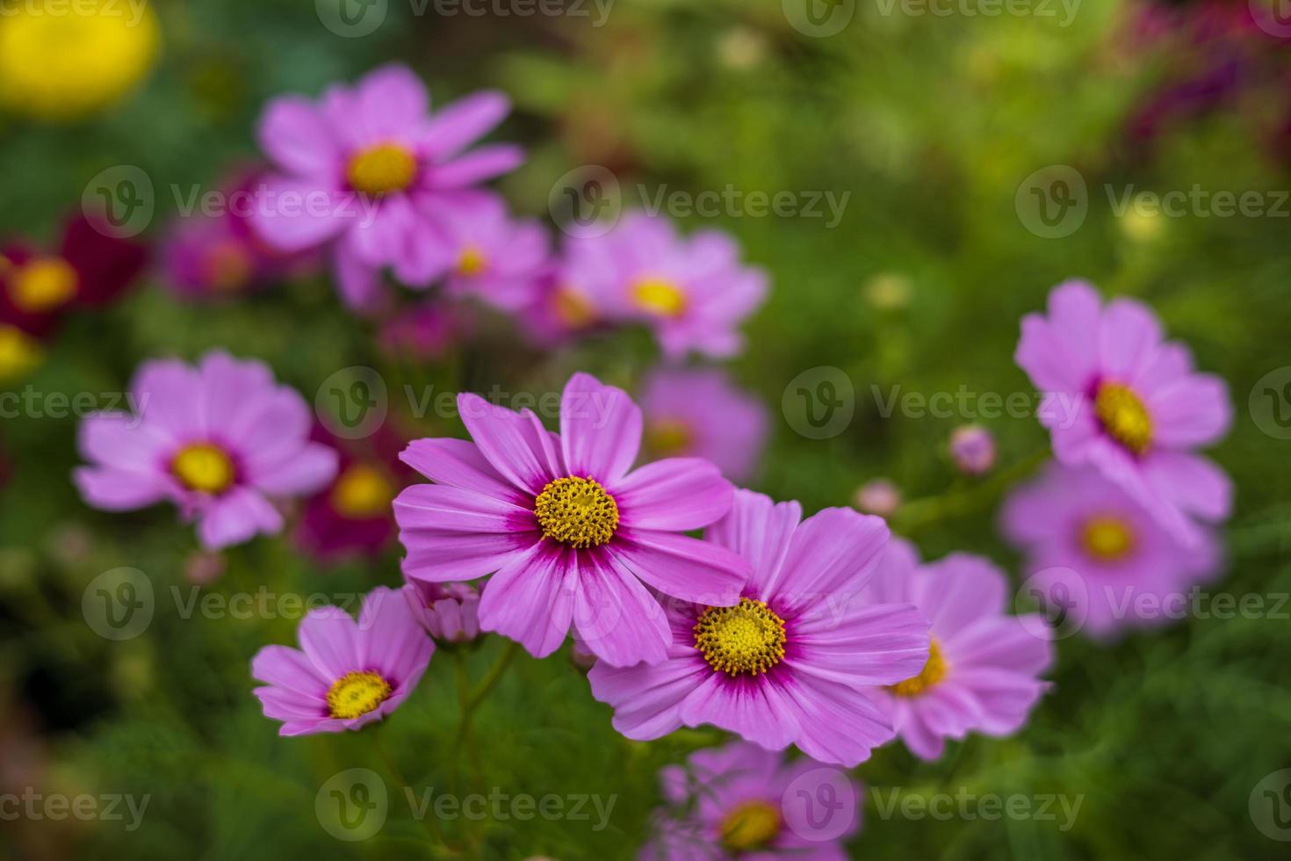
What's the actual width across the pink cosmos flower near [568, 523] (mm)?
71

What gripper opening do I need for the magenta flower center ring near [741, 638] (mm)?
18

